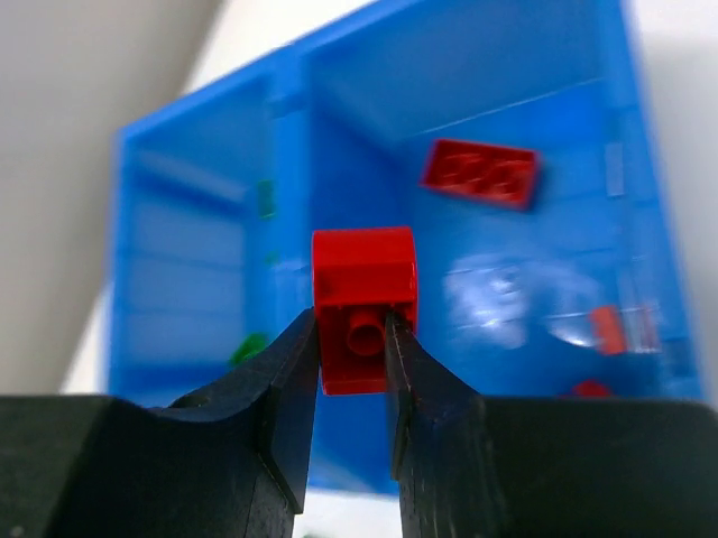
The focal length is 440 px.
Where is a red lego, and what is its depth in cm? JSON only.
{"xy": [362, 268], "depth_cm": 13.2}
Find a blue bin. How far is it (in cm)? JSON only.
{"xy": [312, 139], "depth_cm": 22.3}
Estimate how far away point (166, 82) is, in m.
0.498
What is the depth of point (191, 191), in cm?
33.9
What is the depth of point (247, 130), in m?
0.292
